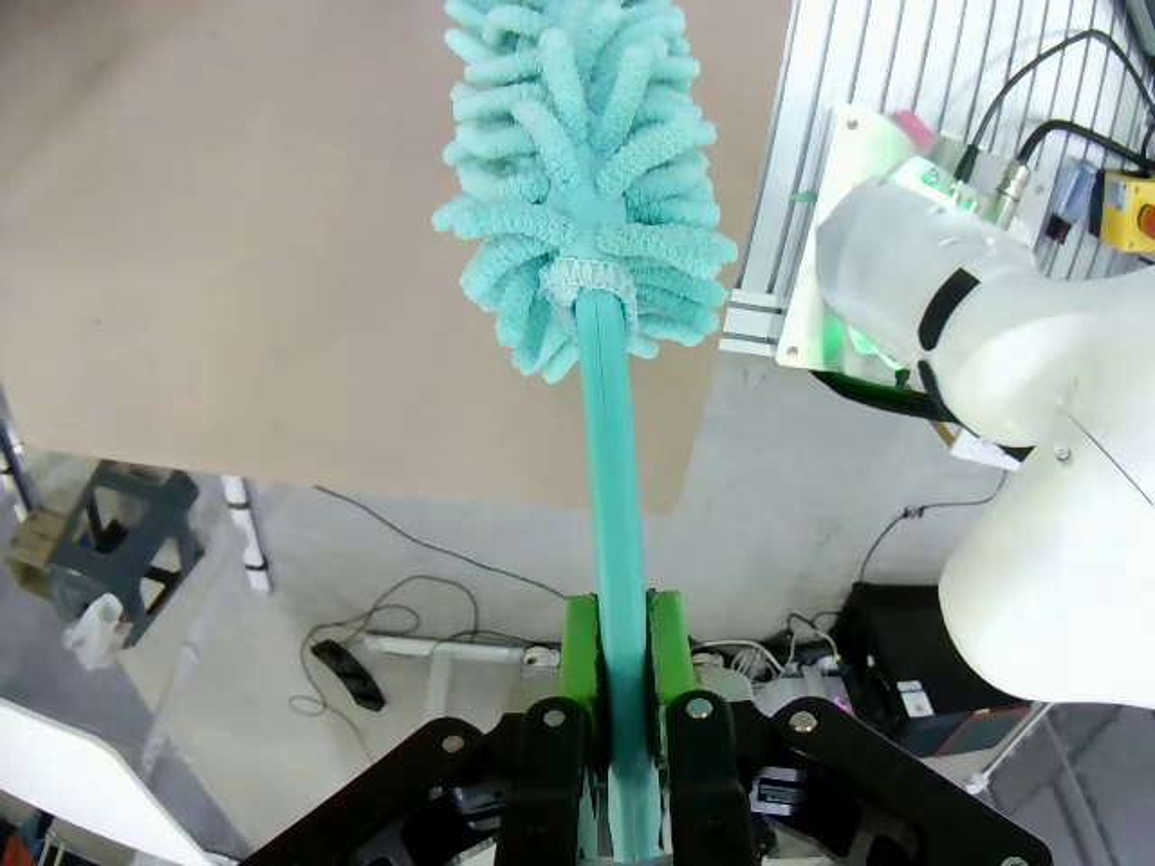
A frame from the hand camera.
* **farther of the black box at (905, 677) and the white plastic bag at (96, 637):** black box
